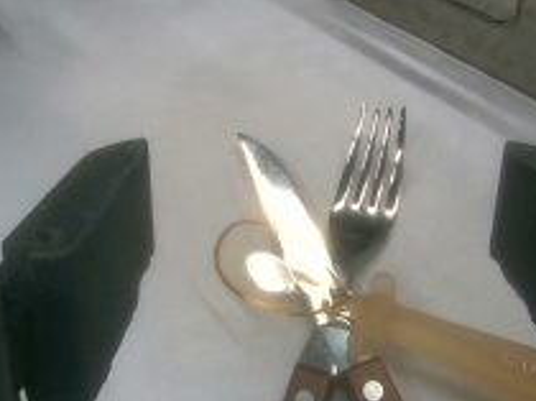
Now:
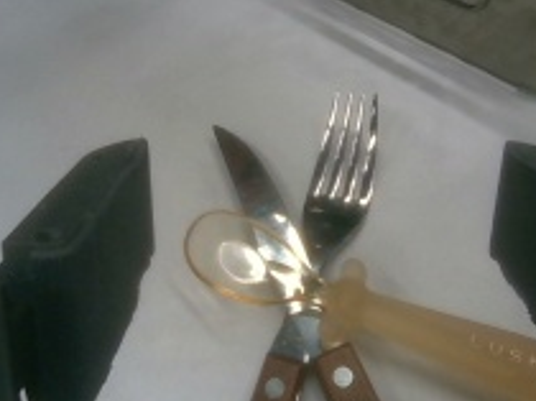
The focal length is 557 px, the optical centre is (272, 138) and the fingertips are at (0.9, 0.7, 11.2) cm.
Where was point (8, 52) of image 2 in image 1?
[26, 51]
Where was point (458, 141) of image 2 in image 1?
[483, 156]
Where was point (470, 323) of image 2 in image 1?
[501, 340]
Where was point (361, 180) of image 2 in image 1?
[386, 192]
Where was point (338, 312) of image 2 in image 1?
[367, 326]
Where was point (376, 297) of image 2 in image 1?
[406, 312]
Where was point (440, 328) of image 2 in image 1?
[471, 345]
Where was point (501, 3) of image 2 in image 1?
[530, 20]
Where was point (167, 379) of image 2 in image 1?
[194, 387]
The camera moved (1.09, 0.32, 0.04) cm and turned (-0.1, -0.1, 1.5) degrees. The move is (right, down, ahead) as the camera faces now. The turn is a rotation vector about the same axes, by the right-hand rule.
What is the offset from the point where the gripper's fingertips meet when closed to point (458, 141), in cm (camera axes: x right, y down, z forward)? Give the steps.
In image 1: (483, 156)
Lens distortion: small
Without the rotation = (483, 156) rotated by (0.1, 0.1, -1.5) degrees = (484, 149)
Parallax in x = 484 - 458 = 26 px
Pixels from centre = 484 - 272 = 212 px
Depth = (focal length * move right - pixels from centre * move ahead) / parallax = (557 * 1.09 - 212 * 0.04) / 26 = (607.13 - 8.48) / 26 = 598.65 / 26 = 23.0 cm
Right of the camera = (x - centre x) * depth / focal length = (458 - 272) * 23.0 / 557 = 7.7 cm
Down from the camera = (y - centre y) * depth / focal length = (141 - 138) * 23.0 / 557 = 0.1 cm
Offset = (right, down, depth) - fingertips = (7.7, 0.1, 23.0) - (0.9, 0.7, 11.2) = (6.8, -0.6, 11.8) cm
Between the fingers? no
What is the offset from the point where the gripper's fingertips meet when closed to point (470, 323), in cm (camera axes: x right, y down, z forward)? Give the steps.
In image 1: (501, 340)
Lens distortion: small
Without the rotation = (501, 340) rotated by (0.1, 0.1, -1.5) degrees = (507, 333)
Parallax in x = 507 - 470 = 37 px
Pixels from centre = 507 - 272 = 235 px
Depth = (focal length * move right - pixels from centre * move ahead) / parallax = (557 * 1.09 - 235 * 0.04) / 37 = (607.13 - 9.4) / 37 = 597.73 / 37 = 16.2 cm
Right of the camera = (x - centre x) * depth / focal length = (470 - 272) * 16.2 / 557 = 5.8 cm
Down from the camera = (y - centre y) * depth / focal length = (323 - 138) * 16.2 / 557 = 5.4 cm
Offset = (right, down, depth) - fingertips = (5.8, 5.4, 16.2) - (0.9, 0.7, 11.2) = (4.9, 4.7, 5.0) cm
Between the fingers? no
